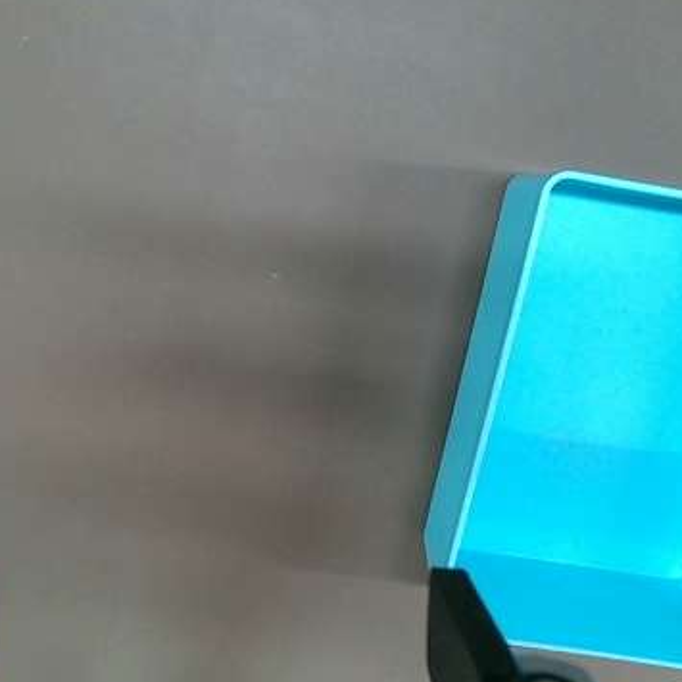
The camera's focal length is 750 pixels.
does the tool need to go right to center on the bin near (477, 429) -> Yes
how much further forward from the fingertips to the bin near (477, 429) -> The approach-axis offset between the TCP and the bin near (477, 429) is 32.2 cm.
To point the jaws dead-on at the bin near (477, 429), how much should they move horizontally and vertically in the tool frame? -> To center the bin near (477, 429) on the tool axis, the gripper moves 15.4 cm right and 5.3 cm down.
